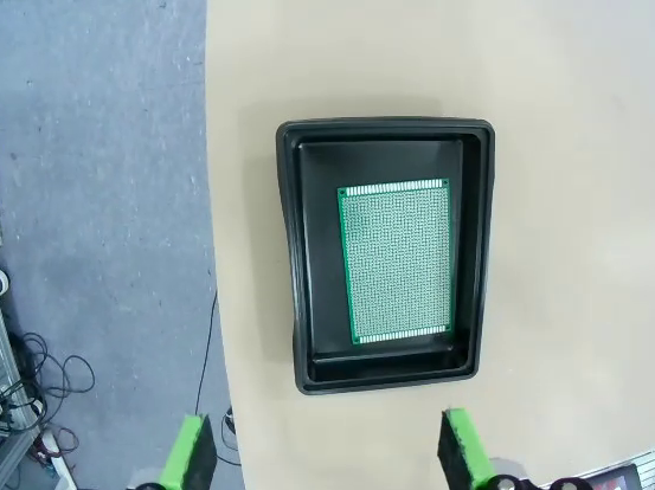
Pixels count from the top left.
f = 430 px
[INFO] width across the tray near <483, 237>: 5.2 in
